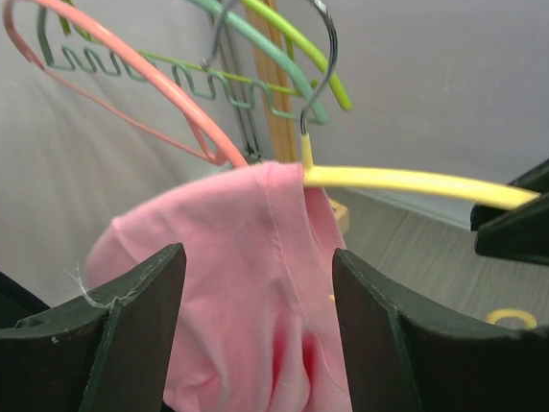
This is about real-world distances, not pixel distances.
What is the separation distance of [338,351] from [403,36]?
0.497 meters

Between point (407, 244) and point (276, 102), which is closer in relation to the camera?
point (276, 102)

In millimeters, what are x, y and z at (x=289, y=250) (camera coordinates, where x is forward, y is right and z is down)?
(202, 8, 24)

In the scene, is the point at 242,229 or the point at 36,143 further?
the point at 36,143

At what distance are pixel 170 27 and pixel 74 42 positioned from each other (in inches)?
7.17

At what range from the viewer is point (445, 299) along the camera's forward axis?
57.4 centimetres

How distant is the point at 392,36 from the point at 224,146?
43.4 centimetres

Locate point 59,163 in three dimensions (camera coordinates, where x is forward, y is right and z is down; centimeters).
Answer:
(59.4, -34.8, -6.8)

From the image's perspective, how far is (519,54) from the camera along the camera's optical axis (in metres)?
0.496

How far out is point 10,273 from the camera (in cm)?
58.8

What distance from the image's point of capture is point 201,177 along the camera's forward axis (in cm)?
86.6

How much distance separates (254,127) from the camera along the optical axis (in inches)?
35.83

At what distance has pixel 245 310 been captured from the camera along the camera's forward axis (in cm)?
24.8

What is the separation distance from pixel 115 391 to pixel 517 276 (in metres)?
0.648

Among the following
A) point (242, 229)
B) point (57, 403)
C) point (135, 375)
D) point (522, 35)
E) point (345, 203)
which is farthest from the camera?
point (345, 203)

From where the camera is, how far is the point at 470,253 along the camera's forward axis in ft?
2.041

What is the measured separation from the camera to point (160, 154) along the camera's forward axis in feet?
2.464

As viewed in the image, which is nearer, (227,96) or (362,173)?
(362,173)

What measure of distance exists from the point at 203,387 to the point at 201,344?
6.5 cm

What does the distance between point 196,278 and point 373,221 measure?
1.718ft

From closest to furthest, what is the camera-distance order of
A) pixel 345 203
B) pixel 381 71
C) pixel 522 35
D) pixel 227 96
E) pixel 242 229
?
pixel 242 229 → pixel 522 35 → pixel 381 71 → pixel 345 203 → pixel 227 96

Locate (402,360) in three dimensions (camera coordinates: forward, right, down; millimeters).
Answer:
(77, 26, 32)

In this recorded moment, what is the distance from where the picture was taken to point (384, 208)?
0.721m
